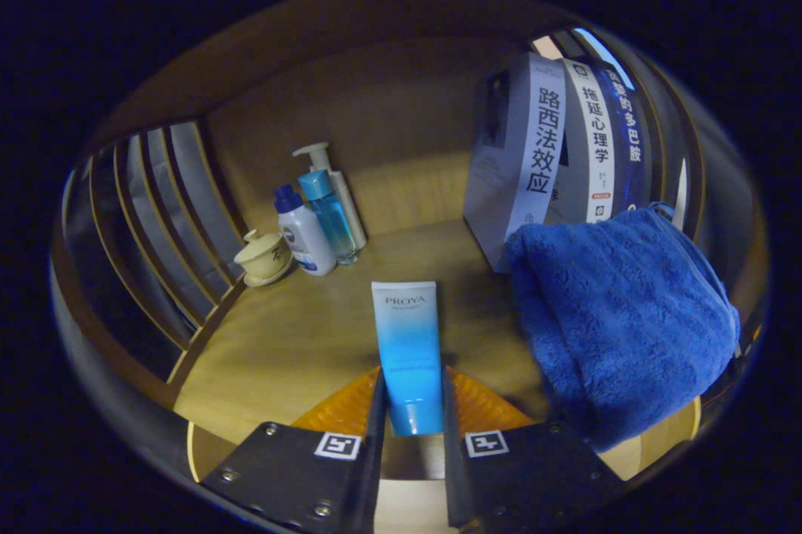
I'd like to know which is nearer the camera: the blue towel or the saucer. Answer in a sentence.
When the blue towel and the saucer are compared by distance to the camera, the closer is the blue towel.

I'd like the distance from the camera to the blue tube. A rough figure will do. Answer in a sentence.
The range from the camera to the blue tube is 12 cm.

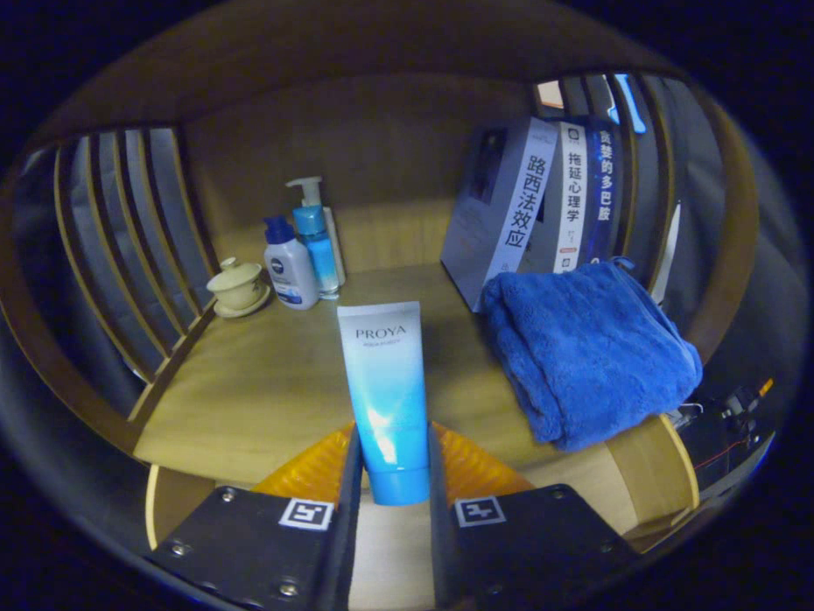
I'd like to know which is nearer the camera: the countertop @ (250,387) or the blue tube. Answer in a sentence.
When the countertop and the blue tube are compared by distance to the camera, the closer is the blue tube.

